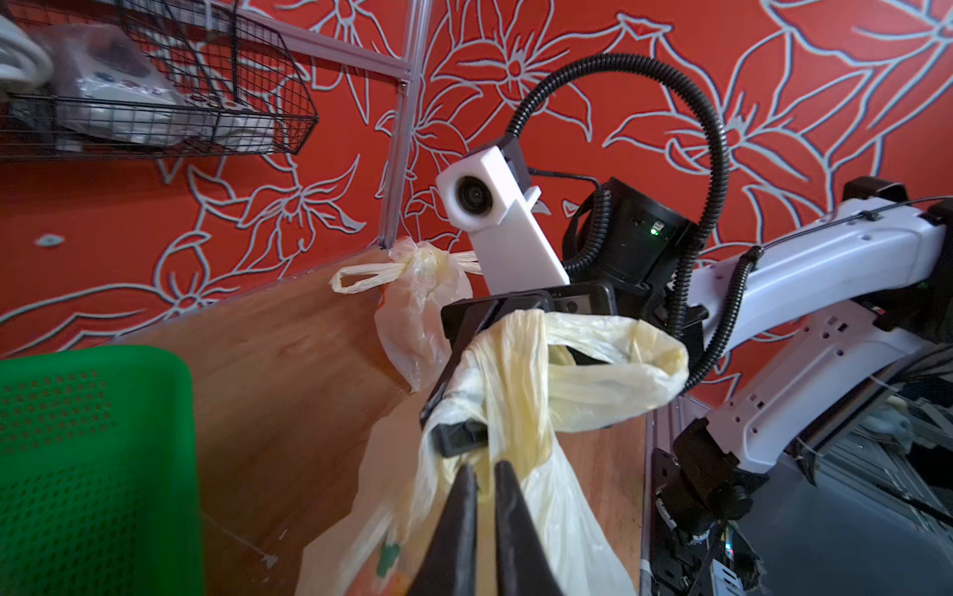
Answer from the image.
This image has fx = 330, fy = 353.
gripper lateral delta to the green perforated basket at (101, 530) (m; use signs: + is right)	-0.303
gripper advance to level with the green perforated basket at (101, 530) (m)	0.094
Gripper-view vertical move to the green perforated basket at (101, 530)	down
